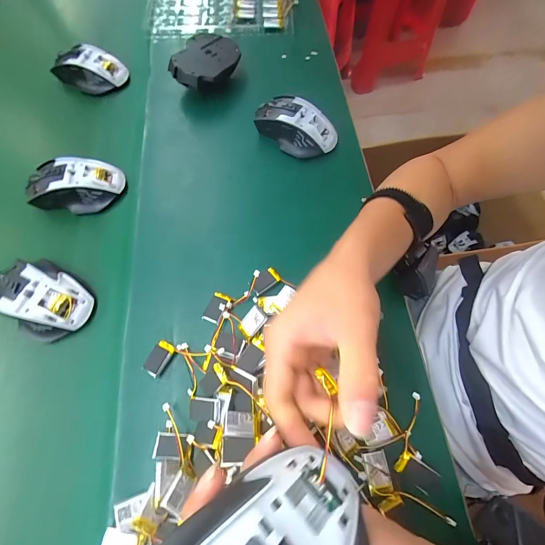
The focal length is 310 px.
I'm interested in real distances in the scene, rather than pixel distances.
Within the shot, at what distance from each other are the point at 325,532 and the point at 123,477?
0.21m

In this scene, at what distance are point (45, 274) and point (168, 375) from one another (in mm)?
168

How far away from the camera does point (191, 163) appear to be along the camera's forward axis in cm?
39.6

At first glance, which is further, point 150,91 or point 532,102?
point 150,91

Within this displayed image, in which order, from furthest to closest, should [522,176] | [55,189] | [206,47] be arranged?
[206,47]
[55,189]
[522,176]

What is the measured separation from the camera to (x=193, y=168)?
0.39m

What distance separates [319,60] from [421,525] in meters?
0.61

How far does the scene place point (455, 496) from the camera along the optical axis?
25.5cm

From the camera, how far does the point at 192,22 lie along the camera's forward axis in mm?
538

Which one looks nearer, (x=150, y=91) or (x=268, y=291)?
(x=268, y=291)

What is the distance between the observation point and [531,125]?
0.27 metres

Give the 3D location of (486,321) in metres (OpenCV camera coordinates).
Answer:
(0.232, 0.053, 0.331)

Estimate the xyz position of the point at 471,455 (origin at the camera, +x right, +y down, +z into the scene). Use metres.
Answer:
(0.230, 0.211, 0.353)

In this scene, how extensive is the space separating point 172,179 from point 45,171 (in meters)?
0.15

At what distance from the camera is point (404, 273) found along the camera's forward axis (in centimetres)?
30.8

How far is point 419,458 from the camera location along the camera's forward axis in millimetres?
267

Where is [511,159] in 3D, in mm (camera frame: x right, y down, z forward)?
(225, -106, 289)

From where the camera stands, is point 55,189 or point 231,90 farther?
point 231,90

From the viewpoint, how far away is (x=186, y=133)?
0.42 meters

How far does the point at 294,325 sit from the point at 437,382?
0.877 feet

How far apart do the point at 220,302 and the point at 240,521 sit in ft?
0.67

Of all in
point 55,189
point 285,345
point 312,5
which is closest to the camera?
point 285,345

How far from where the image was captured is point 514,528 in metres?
0.22
